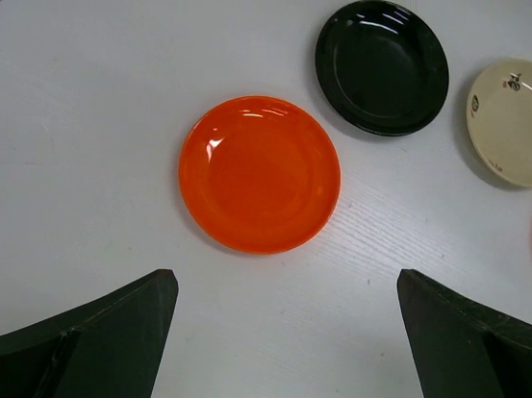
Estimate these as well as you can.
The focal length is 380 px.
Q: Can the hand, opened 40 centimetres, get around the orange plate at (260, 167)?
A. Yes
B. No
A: A
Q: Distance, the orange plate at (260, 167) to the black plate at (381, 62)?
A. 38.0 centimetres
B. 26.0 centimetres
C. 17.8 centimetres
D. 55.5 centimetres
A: C
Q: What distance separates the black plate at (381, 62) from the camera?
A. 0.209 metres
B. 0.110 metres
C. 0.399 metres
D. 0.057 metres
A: C
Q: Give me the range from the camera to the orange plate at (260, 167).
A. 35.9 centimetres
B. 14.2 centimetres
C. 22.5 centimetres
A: A
